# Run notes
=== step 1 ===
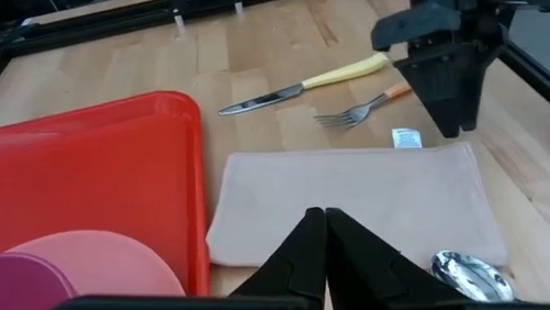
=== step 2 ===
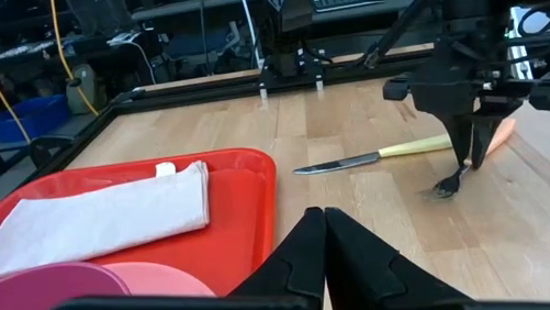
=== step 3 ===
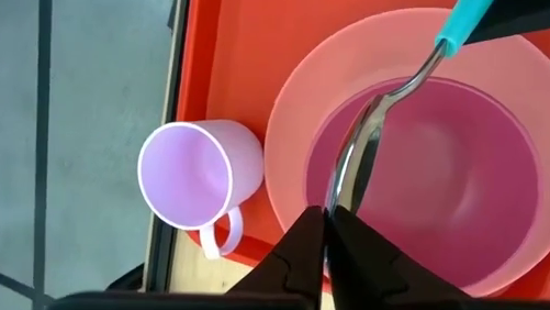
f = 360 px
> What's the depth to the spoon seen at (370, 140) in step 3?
11.4 cm, roughly.
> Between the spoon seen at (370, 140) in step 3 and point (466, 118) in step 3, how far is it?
The distance is about 17.0 cm.
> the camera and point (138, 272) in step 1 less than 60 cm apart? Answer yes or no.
yes
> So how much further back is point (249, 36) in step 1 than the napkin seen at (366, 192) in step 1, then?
By about 23.3 cm.
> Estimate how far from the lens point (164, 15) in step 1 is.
Maybe 62.4 cm.
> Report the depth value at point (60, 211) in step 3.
Depth: 161.3 cm.
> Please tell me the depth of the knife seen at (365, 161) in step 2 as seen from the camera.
Looks like 42.8 cm.
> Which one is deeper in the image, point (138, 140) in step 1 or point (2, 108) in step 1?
Point (2, 108) in step 1, it's more distant.
